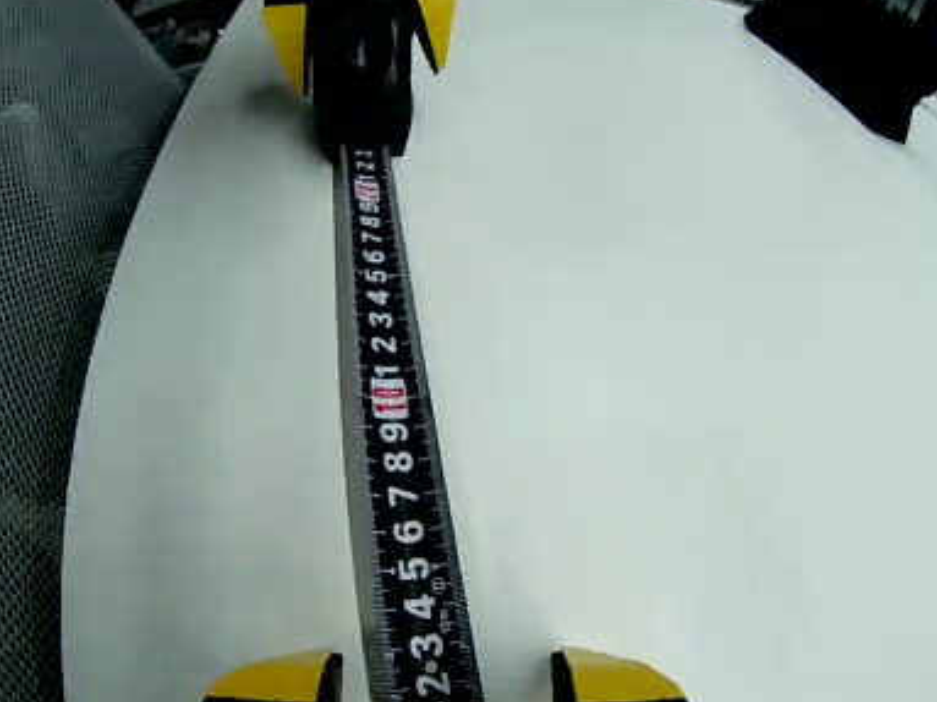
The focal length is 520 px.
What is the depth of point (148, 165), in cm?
25.1
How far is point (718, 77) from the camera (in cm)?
30.6
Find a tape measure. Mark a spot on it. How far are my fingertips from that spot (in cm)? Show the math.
Where the fingertips would meet: at (449, 649), depth: about 12.5 cm
Tape measure: at (407, 558), depth: about 13.5 cm
Forward = object depth - fingertip depth = 13.5 - 12.5 = 1.0 cm
Right of the fingertips: about -1.1 cm
Down from the fingertips: about -2.3 cm
Distance = sqrt(forward^2 + right^2 + down^2) = sqrt(1.0^2 + (-1.1)^2 + (-2.3)^2) = 2.7 cm
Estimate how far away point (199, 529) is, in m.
0.145
